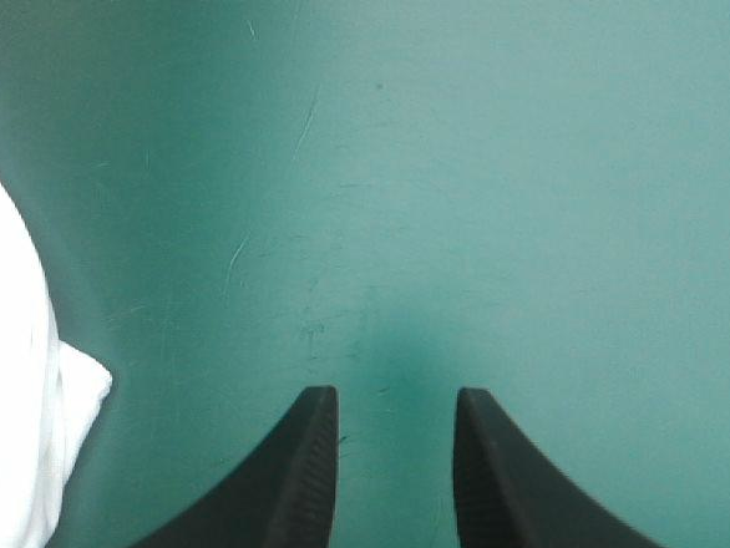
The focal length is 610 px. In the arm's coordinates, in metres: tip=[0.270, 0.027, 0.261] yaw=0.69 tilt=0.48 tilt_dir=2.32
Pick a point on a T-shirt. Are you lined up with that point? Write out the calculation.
T-shirt: pixel (21, 424)
Where the gripper would land: (400, 378)
Error right in the image ≈ -0.184 m
Error up in the image ≈ -0.025 m
Image right, in the arm's axes = (cos(yaw), sin(yaw)) = (cos(0.69), sin(0.69)) = (0.771, 0.637)
Image up, in the arm's axes = (-sin(yaw), cos(yaw)) = (-0.637, 0.771)
Move = error right × image right + error up × image up = -0.184 × (0.771, 0.637) + (-0.025) × (-0.637, 0.771) = (-0.126, -0.136) m
Target = tip + move = (0.270, 0.027) + (-0.126, -0.136) = (0.144, -0.109) m
Distance to move = √((-0.126)² + (-0.136)²) = 0.185 m
Lined up (within 0.02 m)? 0.185 ≥ 0.02, so no
